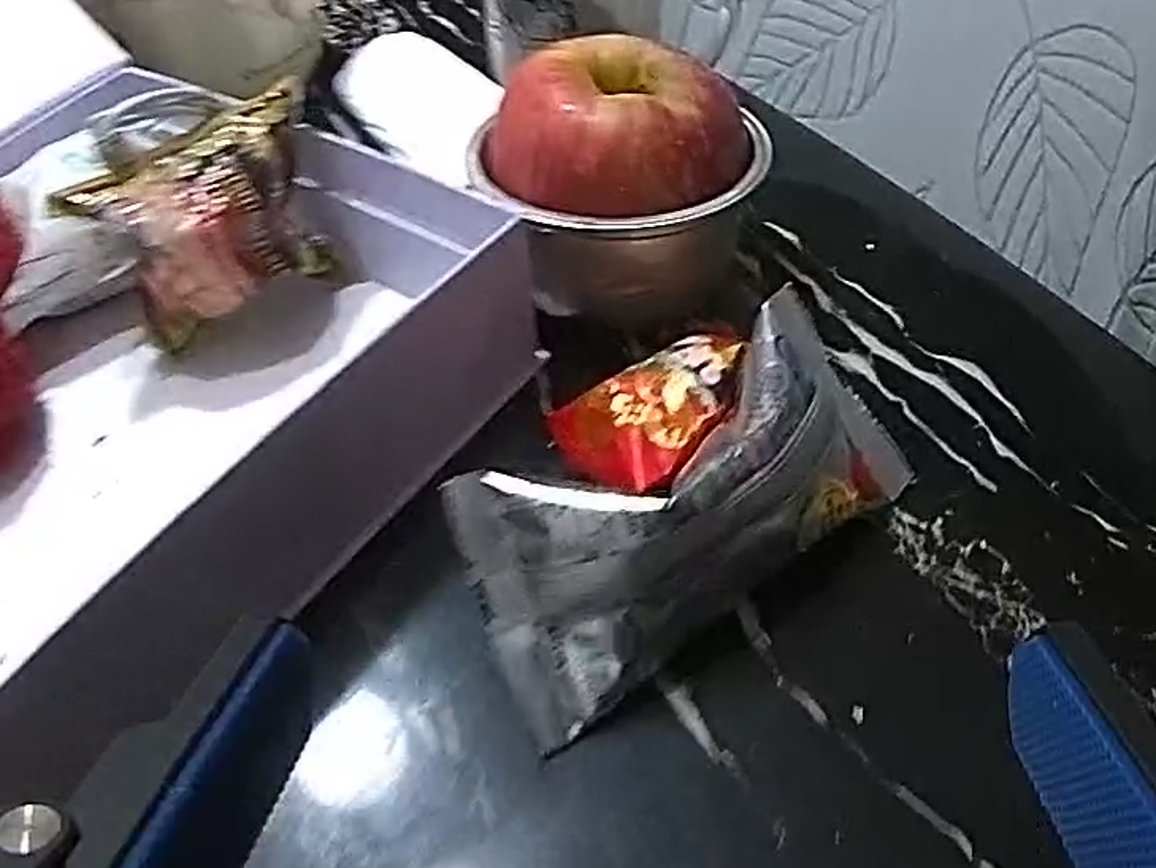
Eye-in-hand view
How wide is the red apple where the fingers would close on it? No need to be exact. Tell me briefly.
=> Around 8 cm across.
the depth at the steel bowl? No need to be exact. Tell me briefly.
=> Close to 29 cm.
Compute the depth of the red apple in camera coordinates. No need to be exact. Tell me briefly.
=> Roughly 27 cm.
